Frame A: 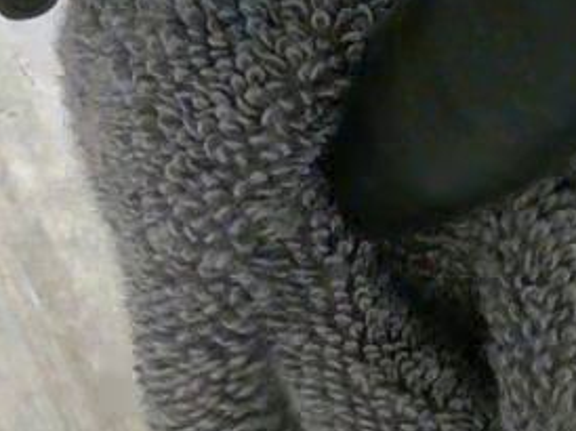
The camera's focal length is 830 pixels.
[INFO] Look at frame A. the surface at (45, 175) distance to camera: 27.3 inches
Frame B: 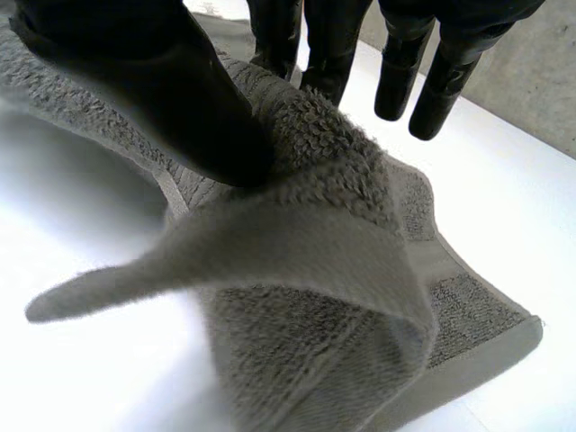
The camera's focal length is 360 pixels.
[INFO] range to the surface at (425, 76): 27.7 inches
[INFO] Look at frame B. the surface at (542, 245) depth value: 16.0 inches
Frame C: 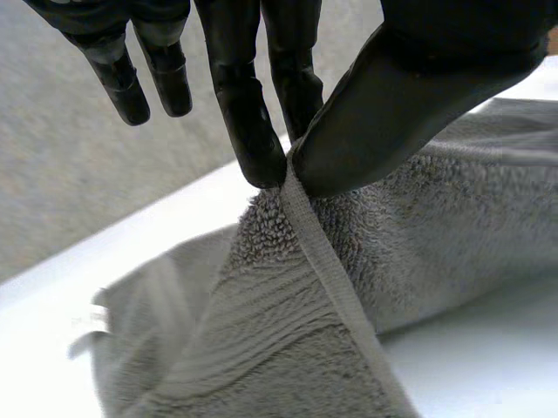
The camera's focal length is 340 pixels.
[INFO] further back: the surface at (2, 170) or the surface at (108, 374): the surface at (2, 170)
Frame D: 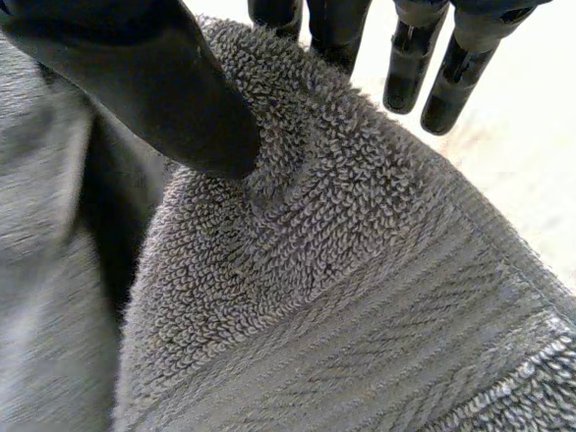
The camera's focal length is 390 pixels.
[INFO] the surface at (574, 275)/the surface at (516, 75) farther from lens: the surface at (516, 75)
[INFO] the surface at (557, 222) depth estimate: 21.8 inches
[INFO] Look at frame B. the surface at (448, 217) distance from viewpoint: 16.5 inches
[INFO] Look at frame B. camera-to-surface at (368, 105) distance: 22.4 inches
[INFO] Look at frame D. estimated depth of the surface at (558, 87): 24.1 inches
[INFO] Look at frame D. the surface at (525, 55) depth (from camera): 25.8 inches
